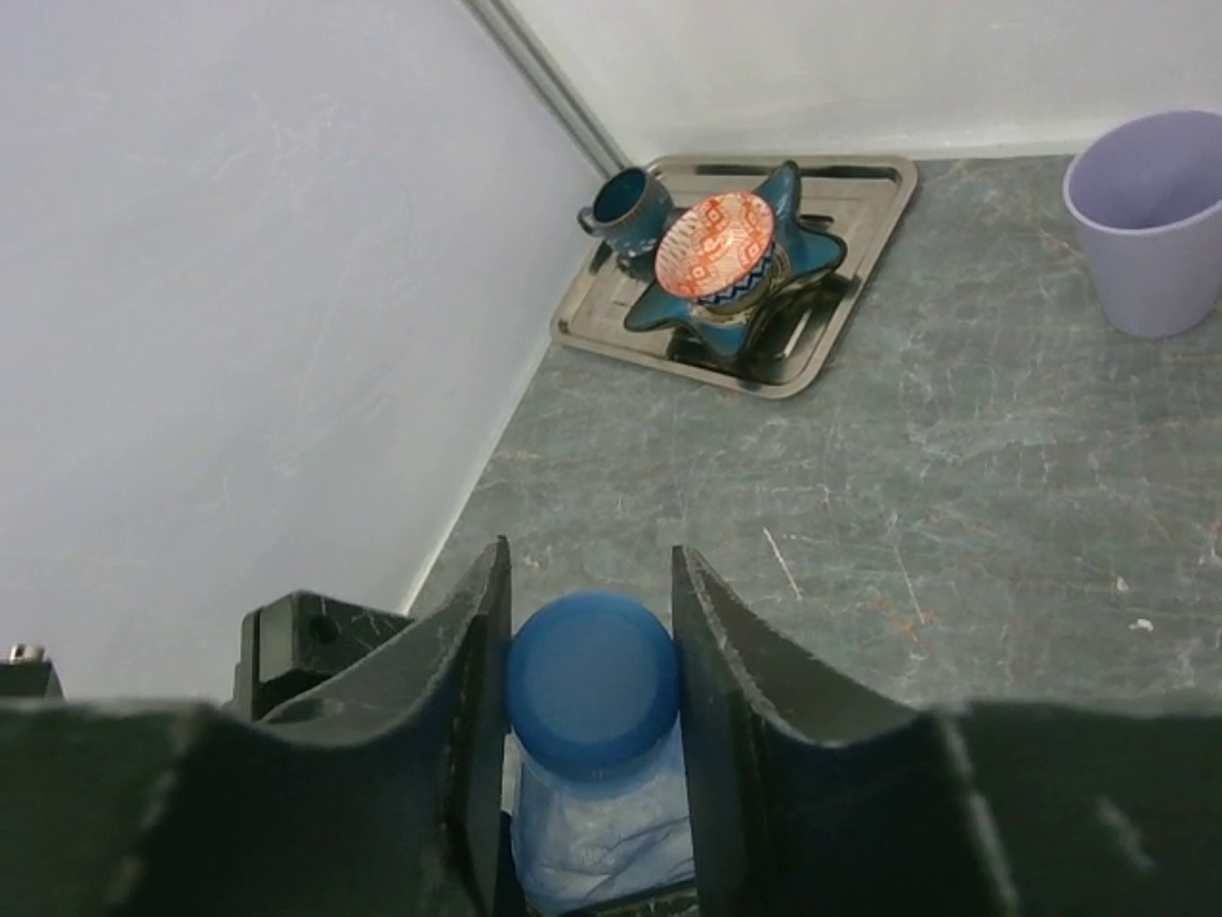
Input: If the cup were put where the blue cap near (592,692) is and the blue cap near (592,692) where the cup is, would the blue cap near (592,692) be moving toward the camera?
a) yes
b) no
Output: b
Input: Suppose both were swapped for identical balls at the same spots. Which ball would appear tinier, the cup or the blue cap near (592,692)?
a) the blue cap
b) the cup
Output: b
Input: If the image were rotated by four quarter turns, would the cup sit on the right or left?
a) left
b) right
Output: b
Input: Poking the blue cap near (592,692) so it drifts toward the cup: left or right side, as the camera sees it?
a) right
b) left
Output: b
